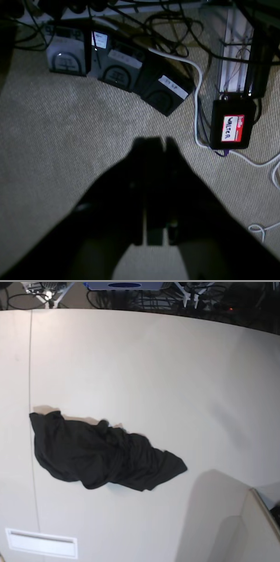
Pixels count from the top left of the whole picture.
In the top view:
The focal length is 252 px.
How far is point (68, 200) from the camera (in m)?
0.945
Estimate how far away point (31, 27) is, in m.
0.612
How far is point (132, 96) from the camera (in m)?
0.726
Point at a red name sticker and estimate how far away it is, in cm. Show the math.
Location: (233, 128)
Edge pixels: (230, 141), (234, 114)
Apparent size = √((234 − 230)² + (141 − 114)²) = 27 px
True size ≈ 7.8 cm
Distance from the camera = focal length × true size / apparent size = 252 × 7.8 / 27 = 72.8 cm
